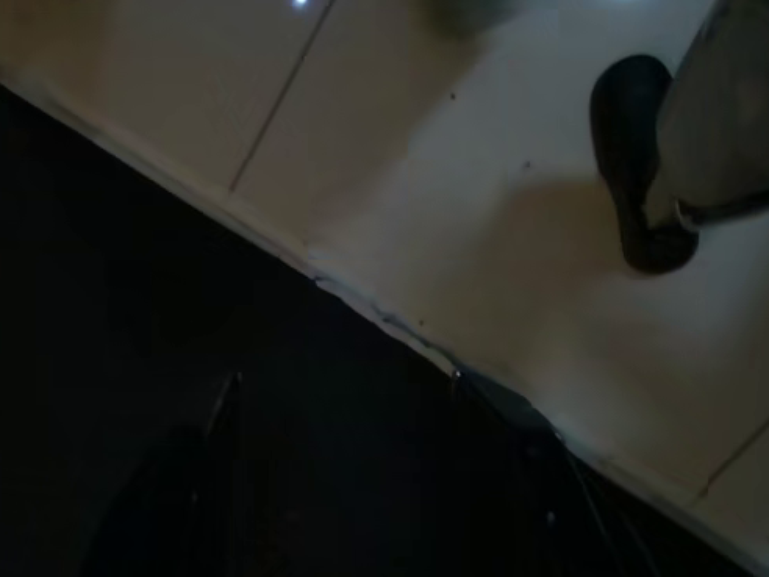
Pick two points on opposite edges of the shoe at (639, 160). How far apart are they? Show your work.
Actual span ≈ 19.1 cm
Edge pixels: (622, 58), (659, 274)
Span in the image = √((659 - 622)² + (274 - 58)²) = 219 px
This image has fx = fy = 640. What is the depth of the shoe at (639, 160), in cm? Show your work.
Distance = focal length × actual span / span in the image = 640 × 19.1 / 219 = 55.8 cm
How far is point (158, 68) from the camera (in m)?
0.637
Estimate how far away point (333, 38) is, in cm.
59.0
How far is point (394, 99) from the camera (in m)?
0.590
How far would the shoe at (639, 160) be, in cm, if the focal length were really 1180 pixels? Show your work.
Distance = focal length × actual span / span in the image = 1180 × 19.1 / 219 = 102.9 cm
